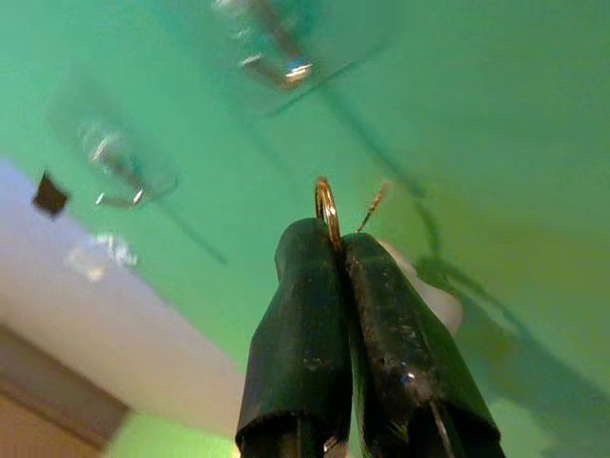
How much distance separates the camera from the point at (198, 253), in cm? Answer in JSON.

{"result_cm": 24.3}

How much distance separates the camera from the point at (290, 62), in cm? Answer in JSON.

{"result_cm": 11.6}

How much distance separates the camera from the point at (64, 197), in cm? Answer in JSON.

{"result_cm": 27.3}

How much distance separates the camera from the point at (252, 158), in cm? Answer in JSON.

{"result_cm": 15.5}

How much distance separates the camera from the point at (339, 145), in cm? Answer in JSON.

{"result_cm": 12.9}

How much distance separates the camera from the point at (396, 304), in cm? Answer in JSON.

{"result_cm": 6.5}

